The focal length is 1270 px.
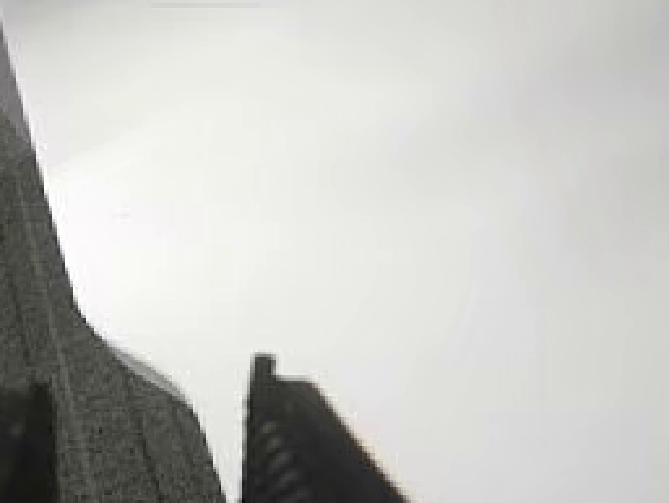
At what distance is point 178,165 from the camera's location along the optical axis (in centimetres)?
43.3

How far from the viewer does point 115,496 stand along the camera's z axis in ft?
3.953

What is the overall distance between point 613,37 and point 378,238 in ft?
0.309

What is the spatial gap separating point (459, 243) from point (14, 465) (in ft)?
0.927

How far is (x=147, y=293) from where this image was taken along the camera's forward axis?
402mm

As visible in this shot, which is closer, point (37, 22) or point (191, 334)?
point (191, 334)

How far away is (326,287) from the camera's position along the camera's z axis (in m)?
0.378

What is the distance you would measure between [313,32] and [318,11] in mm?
10

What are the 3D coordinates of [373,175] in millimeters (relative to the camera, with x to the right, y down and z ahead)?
(12, -23, 399)

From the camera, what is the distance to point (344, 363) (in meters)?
0.359

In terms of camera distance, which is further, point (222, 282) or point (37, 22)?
point (37, 22)

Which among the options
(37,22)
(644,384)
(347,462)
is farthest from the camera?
(37,22)

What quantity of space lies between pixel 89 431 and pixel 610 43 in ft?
3.117

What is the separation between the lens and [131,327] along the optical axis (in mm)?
396

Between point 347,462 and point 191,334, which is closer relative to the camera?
point 347,462

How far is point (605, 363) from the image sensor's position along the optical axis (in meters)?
0.334

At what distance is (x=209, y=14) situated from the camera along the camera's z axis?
0.478 meters

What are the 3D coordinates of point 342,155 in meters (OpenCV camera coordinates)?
(0.002, -0.031, 0.409)

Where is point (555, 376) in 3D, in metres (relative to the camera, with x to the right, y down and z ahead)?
(0.055, 0.031, 0.336)

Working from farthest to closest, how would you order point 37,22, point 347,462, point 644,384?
point 37,22 > point 644,384 > point 347,462

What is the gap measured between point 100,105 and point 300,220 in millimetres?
114

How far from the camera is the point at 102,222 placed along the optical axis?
0.430 metres

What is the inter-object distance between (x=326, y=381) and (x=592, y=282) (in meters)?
0.075
